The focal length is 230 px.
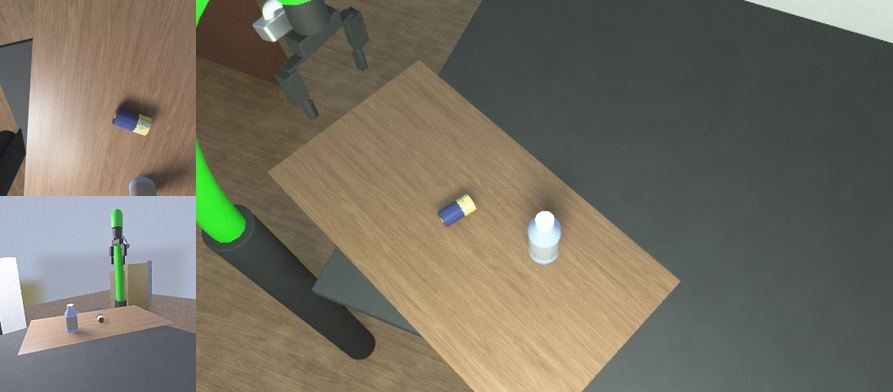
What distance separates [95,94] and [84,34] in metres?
0.106

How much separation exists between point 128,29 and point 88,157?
25.8cm

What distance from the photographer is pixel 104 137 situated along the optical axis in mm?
446

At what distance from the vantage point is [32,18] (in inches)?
47.30

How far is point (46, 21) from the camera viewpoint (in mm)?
365

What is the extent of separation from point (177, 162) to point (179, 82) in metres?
0.168

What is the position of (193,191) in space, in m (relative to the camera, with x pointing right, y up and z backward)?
(0.202, -0.198, -0.487)

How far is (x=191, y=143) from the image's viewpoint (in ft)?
1.445

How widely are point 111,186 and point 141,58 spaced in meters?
0.282

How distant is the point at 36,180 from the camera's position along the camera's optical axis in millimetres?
498

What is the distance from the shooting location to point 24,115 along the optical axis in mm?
436

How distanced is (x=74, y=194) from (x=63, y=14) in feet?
1.225

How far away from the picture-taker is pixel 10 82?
41.1 centimetres

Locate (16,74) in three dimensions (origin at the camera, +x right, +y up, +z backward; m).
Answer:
(-0.143, 0.041, -0.404)

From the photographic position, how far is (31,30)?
122.4 centimetres

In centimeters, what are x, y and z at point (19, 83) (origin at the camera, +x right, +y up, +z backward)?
(-13.9, 2.6, -41.0)

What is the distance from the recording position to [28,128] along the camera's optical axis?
0.446 metres
